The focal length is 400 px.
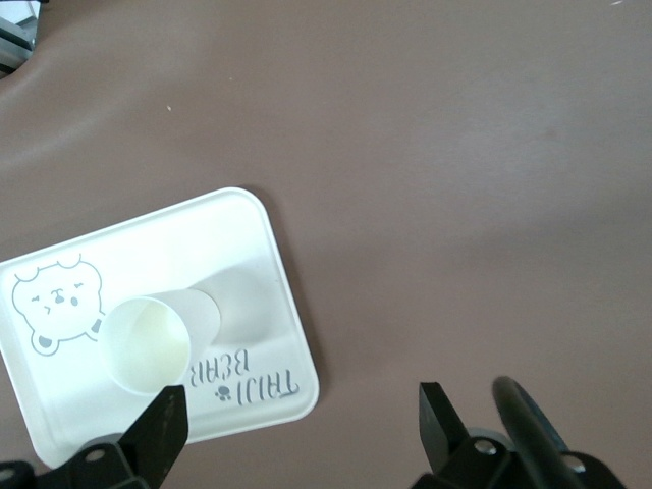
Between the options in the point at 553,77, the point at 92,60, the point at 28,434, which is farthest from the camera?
the point at 28,434

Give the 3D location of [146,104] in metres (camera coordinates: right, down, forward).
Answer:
(-0.169, -0.131, 0.362)

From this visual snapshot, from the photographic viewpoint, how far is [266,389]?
1.213ft

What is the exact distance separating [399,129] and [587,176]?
158 mm

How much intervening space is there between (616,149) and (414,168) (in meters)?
0.162

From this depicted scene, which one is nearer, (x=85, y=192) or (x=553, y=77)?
(x=553, y=77)

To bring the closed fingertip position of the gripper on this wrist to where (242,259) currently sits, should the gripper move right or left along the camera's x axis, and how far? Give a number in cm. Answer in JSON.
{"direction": "left", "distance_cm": 6.7}

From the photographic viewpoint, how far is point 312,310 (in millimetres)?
360

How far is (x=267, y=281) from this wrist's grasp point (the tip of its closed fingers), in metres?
0.203

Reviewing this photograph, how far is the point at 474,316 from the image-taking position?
343 mm

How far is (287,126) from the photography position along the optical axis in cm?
34.8

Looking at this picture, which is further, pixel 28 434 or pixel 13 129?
pixel 28 434

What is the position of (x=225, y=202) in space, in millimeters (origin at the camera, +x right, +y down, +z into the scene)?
(-93, -40, 357)

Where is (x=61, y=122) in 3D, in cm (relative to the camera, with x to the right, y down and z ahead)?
(-25.6, -11.8, 37.4)

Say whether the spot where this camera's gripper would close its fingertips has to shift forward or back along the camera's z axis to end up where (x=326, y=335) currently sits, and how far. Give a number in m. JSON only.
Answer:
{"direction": "forward", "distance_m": 0.197}

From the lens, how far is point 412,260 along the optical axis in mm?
345

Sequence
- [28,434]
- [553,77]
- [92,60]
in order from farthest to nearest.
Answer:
1. [28,434]
2. [92,60]
3. [553,77]

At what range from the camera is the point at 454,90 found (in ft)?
1.075

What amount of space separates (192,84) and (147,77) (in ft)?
0.144

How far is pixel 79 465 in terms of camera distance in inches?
3.93

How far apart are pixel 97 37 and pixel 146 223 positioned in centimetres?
17.8

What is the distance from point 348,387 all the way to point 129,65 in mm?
359

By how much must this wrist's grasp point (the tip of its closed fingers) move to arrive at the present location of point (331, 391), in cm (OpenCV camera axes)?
(1.4, 7.5, 20.2)

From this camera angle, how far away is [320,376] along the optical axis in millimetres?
365

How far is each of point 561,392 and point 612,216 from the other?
15.6 centimetres

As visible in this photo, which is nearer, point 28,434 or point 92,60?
point 92,60

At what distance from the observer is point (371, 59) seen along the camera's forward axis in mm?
334
